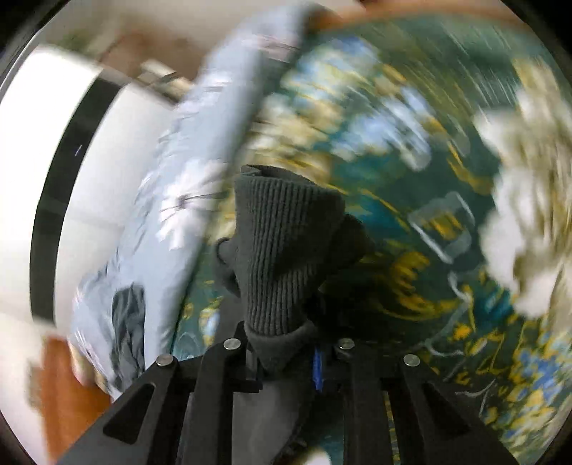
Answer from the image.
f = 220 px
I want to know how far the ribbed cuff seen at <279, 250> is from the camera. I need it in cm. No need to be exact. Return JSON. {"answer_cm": 7}
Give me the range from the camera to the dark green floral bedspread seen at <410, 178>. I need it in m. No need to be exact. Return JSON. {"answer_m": 0.17}
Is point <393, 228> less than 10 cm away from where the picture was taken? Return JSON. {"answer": false}
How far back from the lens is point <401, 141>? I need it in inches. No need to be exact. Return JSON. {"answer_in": 7}
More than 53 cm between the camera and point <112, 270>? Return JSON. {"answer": true}
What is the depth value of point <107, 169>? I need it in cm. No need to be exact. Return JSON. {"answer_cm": 108}
